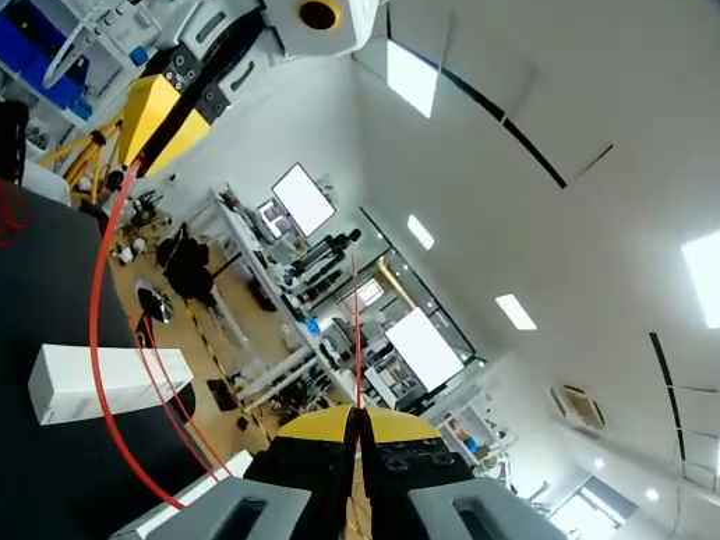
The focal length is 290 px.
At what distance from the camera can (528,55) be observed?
1.052m

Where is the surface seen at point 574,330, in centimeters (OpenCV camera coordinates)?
(212.3, 57.3, 230.4)

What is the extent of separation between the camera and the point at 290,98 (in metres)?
2.596

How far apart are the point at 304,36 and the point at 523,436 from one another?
18.125 ft

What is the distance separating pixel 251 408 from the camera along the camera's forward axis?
6.043 feet

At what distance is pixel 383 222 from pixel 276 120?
363.8 centimetres

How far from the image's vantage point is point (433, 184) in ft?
10.795

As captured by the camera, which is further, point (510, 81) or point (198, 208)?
point (198, 208)

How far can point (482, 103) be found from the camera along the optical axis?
5.490ft

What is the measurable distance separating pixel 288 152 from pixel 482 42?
103.62 inches

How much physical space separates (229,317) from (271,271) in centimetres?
67.2

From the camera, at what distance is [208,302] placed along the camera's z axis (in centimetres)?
249.2

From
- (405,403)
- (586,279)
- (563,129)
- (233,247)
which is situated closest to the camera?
(563,129)

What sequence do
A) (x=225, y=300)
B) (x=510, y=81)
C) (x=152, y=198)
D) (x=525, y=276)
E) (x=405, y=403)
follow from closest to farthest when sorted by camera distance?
(x=510, y=81)
(x=152, y=198)
(x=525, y=276)
(x=225, y=300)
(x=405, y=403)

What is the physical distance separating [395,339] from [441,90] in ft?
6.583

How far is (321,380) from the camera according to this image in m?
2.978

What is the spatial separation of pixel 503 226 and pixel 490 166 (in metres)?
0.671

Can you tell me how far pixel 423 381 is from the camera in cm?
214.1

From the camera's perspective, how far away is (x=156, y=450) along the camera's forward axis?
330 mm

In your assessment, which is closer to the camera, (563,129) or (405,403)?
(563,129)

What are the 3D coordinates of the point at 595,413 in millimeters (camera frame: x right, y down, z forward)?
(2994, 1786, 2490)

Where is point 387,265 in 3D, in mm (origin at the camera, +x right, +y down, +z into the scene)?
(555, -87, 6001)

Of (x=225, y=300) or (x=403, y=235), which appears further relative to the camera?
(x=403, y=235)
